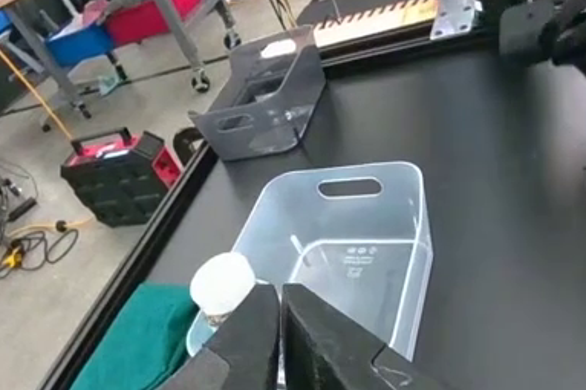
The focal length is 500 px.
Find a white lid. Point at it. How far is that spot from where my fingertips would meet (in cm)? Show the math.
Where the fingertips would meet: at (279, 303), depth: about 11.0 cm
White lid: at (224, 280), depth: about 33.7 cm
Ahead = object depth - fingertip depth = 33.7 - 11.0 = 22.7 cm
Right of the fingertips: about -1.7 cm
Down from the fingertips: about 2.4 cm
Distance = sqrt(ahead^2 + right^2 + down^2) = sqrt(22.7^2 + (-1.7)^2 + 2.4^2) = 22.9 cm
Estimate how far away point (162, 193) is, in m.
2.196
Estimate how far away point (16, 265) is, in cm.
267.8
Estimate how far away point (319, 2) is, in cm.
343.4
